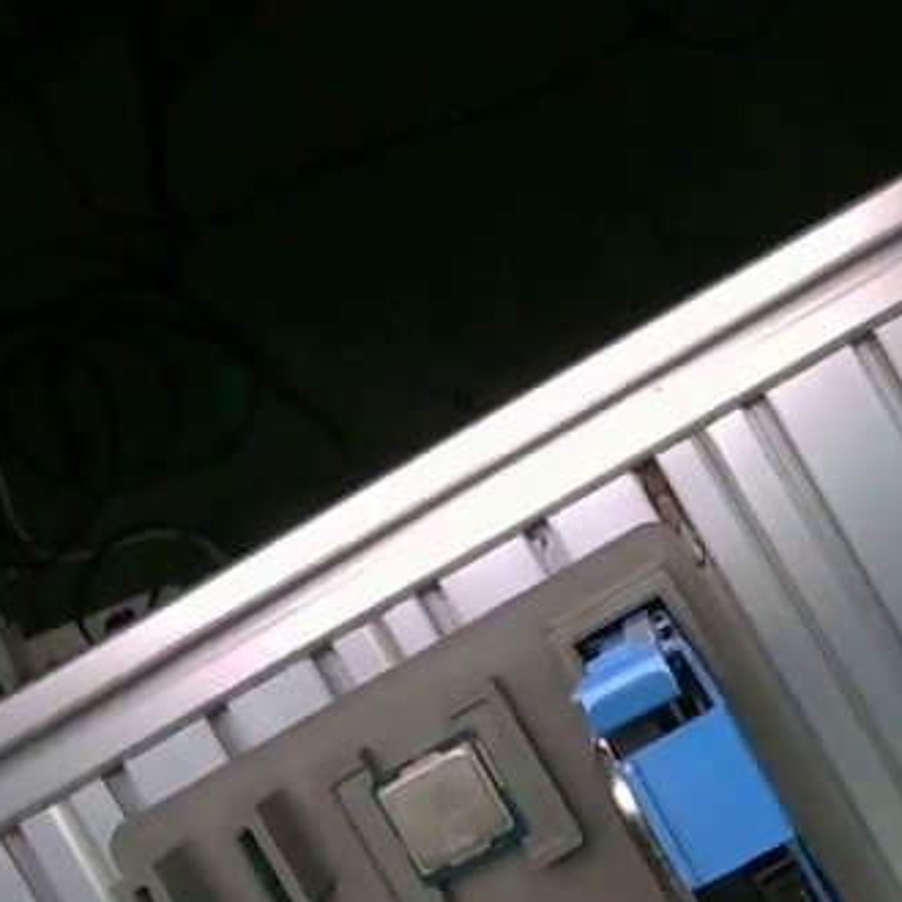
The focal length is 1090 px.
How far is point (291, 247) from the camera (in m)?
1.170
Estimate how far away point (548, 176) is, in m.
1.164
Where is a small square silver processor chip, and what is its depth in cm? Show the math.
Location: (444, 802)
Edge pixels: (421, 760), (470, 858)
Size in pixels = √((470 - 421)² + (858 - 760)²) = 110 px
Actual size ≈ 3.3 cm
Depth = focal length × actual size / size in pixels = 1090 × 3.3 / 110 = 32.7 cm
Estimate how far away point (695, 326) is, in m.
0.343
